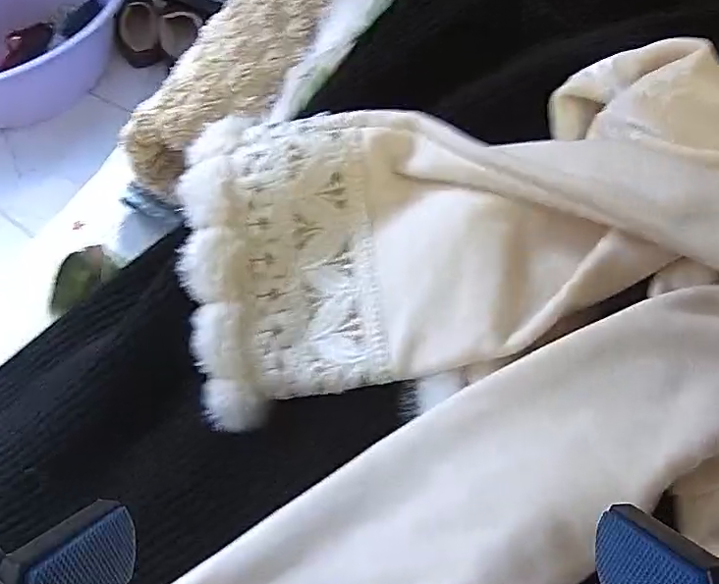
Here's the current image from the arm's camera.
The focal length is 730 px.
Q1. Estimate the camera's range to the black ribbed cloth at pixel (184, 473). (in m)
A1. 0.292 metres.

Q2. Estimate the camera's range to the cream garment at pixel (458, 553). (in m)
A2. 0.225 metres.

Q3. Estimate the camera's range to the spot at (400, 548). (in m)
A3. 0.234 metres.

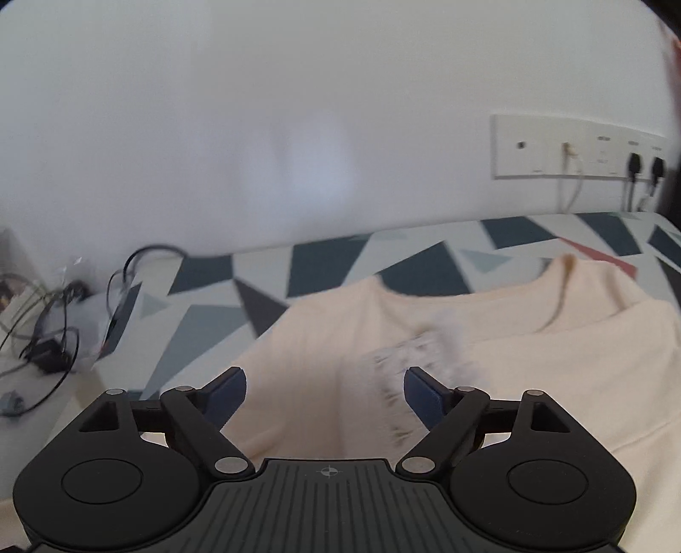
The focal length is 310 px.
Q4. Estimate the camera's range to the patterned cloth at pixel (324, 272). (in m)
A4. 0.381 metres.

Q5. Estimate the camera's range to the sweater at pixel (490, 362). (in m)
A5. 0.240 metres.

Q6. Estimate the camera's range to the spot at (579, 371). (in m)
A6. 0.200 metres.

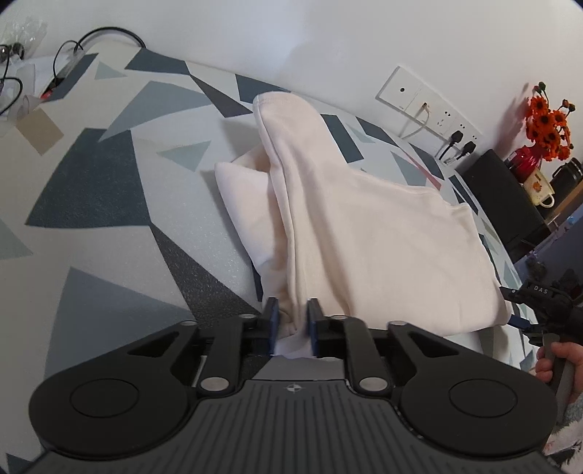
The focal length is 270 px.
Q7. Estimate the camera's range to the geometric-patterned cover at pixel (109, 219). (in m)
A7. 0.168 metres.

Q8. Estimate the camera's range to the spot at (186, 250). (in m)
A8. 0.183 metres.

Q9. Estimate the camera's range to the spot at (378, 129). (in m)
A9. 0.552 metres.

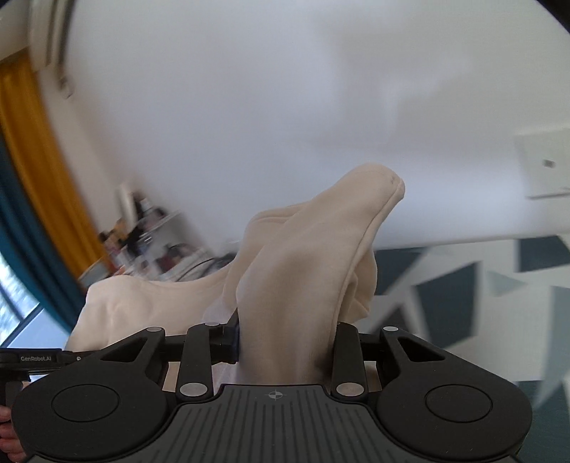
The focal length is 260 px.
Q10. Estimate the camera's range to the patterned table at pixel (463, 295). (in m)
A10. 0.281 metres.

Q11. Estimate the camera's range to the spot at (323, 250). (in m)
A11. 0.103 metres.

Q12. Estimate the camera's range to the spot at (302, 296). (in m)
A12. 0.099 metres.

